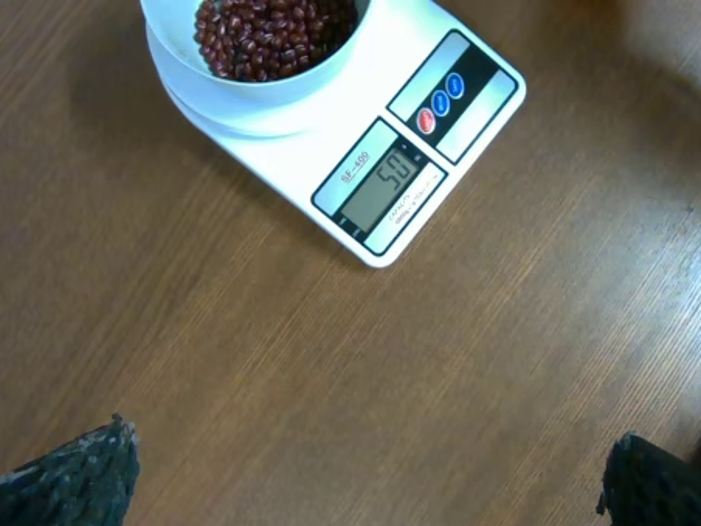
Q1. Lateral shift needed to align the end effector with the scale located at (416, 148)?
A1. 1 in right.

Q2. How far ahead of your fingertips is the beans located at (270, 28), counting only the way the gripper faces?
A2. Approx. 9 in.

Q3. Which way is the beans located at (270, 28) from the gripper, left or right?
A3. Left.

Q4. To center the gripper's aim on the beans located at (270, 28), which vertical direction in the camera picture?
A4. Up.

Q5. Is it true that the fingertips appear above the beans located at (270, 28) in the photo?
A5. No.

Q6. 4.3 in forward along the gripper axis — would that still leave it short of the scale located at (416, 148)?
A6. Yes.

